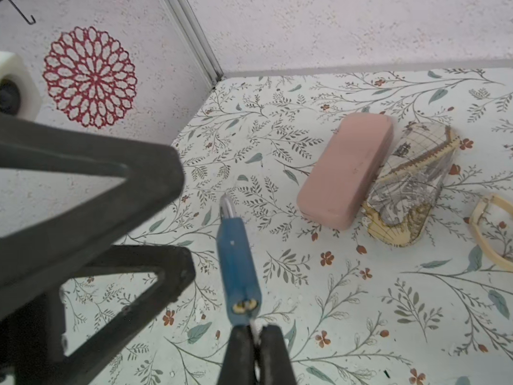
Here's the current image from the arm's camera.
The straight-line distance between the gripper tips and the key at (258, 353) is 1.0 cm.
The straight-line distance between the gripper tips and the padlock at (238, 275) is 1.9 cm.
